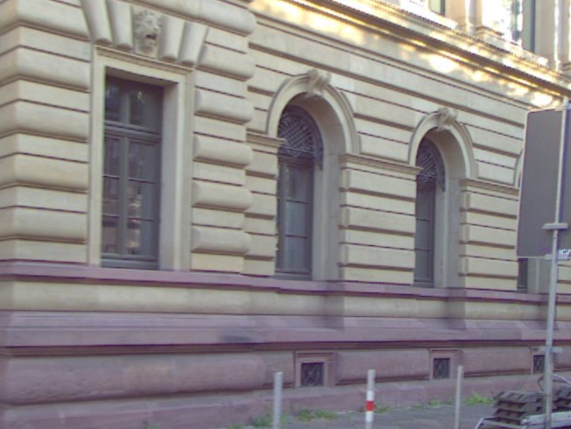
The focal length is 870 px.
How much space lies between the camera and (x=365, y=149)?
13.2 metres

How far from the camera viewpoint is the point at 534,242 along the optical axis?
12383 mm

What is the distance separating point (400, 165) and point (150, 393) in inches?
232

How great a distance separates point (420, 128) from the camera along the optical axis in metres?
14.3

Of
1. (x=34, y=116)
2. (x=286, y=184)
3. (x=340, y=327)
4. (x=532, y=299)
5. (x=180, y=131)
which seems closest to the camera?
(x=34, y=116)

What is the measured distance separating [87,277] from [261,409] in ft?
9.45

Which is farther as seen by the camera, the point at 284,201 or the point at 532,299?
the point at 532,299

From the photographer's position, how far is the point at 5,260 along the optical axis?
8.82 meters

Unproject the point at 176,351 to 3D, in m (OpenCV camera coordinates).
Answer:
(-1.28, 1.54, 9.98)

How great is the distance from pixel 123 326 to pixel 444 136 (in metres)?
7.75

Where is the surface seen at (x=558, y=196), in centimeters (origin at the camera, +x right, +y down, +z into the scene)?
(370, -21, 1224)

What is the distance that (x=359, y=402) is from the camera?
12511 millimetres

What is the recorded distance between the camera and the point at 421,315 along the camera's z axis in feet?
47.9

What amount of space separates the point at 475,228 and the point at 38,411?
348 inches

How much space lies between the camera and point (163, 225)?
34.5 ft

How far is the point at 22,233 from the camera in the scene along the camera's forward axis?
8.87 m

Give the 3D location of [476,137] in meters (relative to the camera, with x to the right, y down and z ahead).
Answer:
(3.22, -1.23, 15.29)

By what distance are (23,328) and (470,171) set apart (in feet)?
29.5

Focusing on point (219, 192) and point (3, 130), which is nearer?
point (3, 130)

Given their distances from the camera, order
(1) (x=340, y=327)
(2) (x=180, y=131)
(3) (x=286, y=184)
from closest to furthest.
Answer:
(2) (x=180, y=131) → (1) (x=340, y=327) → (3) (x=286, y=184)

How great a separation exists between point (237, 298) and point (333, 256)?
104 inches

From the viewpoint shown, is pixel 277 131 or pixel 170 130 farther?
pixel 277 131

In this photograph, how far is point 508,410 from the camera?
11219mm
